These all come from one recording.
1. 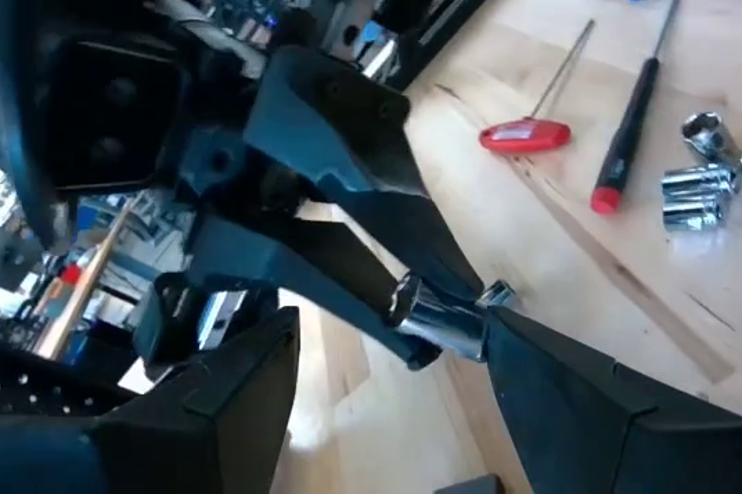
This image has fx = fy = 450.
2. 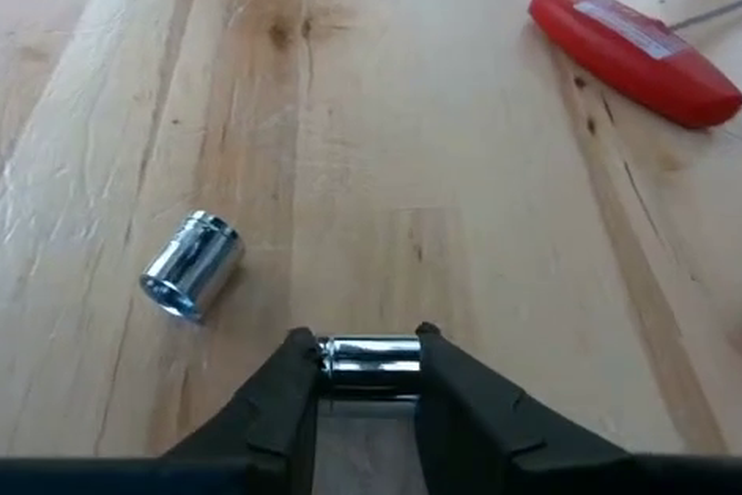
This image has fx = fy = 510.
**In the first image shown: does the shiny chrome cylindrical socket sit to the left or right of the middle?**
Right

